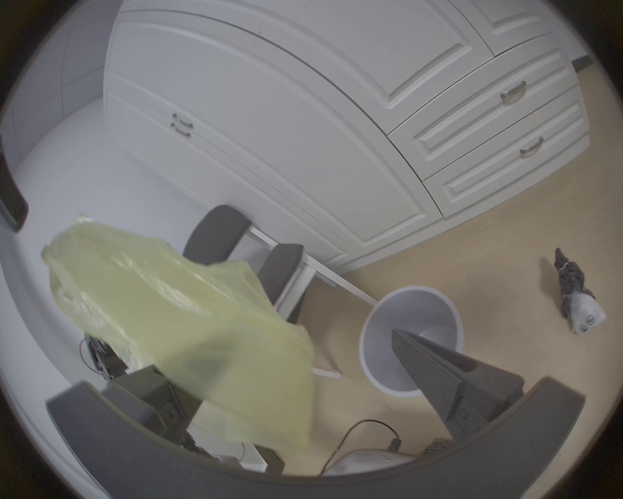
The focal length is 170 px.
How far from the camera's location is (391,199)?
531mm

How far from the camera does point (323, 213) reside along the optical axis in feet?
2.153

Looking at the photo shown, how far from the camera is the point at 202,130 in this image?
0.463 m

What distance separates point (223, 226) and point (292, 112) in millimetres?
554

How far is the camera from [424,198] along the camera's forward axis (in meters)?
0.486

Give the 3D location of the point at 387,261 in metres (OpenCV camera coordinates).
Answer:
(0.362, 0.052, 0.761)

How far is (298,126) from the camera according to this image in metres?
0.419

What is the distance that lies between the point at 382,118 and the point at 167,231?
110.7 centimetres

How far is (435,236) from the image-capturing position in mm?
596

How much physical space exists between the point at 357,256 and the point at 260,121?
2.268ft

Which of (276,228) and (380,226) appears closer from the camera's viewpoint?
(380,226)

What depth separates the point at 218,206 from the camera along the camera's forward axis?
2.337ft

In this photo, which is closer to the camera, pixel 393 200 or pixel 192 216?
pixel 393 200

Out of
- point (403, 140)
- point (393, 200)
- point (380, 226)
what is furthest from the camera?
point (380, 226)

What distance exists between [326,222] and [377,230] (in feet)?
0.691

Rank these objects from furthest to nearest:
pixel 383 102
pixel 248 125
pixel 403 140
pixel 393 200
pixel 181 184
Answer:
pixel 181 184
pixel 393 200
pixel 248 125
pixel 403 140
pixel 383 102

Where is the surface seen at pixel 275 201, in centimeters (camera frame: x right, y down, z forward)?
(-14.6, -20.1, 66.6)

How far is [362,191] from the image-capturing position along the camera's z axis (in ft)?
1.770

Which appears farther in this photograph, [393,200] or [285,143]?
[393,200]

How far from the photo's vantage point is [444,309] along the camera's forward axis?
278 mm

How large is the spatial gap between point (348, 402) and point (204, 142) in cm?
111.6

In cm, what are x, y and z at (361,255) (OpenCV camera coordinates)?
(24.2, 2.5, 80.1)

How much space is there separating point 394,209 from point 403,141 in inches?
9.49
